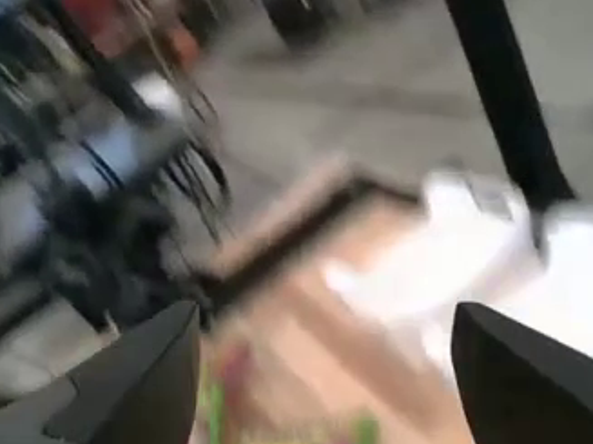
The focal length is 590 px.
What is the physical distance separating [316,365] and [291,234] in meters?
0.265

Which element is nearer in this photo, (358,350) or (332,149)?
(358,350)

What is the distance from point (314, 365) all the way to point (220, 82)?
398.3cm

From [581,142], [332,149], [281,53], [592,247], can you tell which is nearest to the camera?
[592,247]

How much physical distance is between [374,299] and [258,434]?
18.5 cm

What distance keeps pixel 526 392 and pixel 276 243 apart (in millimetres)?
787

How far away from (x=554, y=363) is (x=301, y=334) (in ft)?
2.056

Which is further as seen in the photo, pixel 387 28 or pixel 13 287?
pixel 387 28

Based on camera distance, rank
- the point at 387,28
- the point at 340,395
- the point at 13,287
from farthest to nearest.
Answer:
1. the point at 387,28
2. the point at 13,287
3. the point at 340,395

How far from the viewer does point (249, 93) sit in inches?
154.38

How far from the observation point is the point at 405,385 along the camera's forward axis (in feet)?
1.855

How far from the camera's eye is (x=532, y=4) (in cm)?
309.4

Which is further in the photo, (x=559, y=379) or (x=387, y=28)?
(x=387, y=28)

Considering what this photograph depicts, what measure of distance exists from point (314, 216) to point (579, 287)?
1.444 feet

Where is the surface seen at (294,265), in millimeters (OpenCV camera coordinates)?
(-4, 61, 821)

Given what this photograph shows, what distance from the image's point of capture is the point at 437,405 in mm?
529

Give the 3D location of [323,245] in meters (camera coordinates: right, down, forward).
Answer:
(0.037, 0.033, 0.827)

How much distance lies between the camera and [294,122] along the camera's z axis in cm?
313.1

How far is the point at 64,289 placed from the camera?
0.582 meters

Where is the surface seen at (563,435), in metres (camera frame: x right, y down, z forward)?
(0.033, 0.026, 0.073)

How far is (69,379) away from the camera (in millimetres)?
72

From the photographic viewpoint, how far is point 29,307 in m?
1.059

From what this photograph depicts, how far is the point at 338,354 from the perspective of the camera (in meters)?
0.642
